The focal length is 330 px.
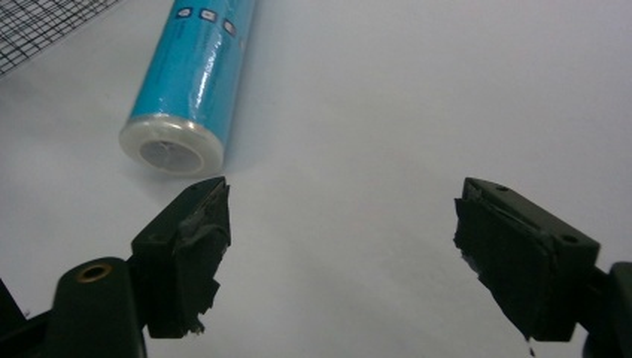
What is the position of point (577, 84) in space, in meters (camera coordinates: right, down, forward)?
(0.191, -0.069, 0.234)

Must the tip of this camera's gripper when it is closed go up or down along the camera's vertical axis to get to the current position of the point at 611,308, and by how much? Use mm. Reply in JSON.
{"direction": "down", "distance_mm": 17}

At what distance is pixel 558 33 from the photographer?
26.1 centimetres

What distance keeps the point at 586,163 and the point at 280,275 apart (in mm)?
203

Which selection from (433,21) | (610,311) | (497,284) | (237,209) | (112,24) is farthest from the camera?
(112,24)

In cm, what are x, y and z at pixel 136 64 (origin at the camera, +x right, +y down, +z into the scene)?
(-15.9, -10.1, 28.7)

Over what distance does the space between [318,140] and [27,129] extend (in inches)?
9.38

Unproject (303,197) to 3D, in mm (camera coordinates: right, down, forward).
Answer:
(-8, 12, 209)

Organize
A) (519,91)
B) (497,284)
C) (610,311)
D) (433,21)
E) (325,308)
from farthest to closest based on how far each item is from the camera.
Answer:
1. (433,21)
2. (519,91)
3. (325,308)
4. (497,284)
5. (610,311)

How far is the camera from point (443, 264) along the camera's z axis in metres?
0.181

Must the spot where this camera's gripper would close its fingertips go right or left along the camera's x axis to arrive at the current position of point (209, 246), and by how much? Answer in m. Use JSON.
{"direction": "left", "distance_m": 0.035}

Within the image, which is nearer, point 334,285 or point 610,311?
point 610,311

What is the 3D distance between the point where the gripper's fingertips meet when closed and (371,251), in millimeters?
88

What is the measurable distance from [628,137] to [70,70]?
0.438 m

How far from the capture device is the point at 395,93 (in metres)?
0.245

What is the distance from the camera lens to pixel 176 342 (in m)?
0.176

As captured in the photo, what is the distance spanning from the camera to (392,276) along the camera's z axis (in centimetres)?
18.1

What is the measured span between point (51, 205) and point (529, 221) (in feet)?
0.911

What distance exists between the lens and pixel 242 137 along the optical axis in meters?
0.237

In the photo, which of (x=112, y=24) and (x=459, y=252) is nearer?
(x=459, y=252)

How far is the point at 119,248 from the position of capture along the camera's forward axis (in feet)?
0.670

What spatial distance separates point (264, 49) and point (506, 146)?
205mm

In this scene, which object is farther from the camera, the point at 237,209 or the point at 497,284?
the point at 237,209

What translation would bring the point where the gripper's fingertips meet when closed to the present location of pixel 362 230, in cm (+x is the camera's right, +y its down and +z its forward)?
(2.0, 2.5, 8.3)

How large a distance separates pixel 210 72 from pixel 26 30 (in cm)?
26.9

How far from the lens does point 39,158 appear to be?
245 millimetres

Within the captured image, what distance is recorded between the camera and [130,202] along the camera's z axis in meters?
0.220
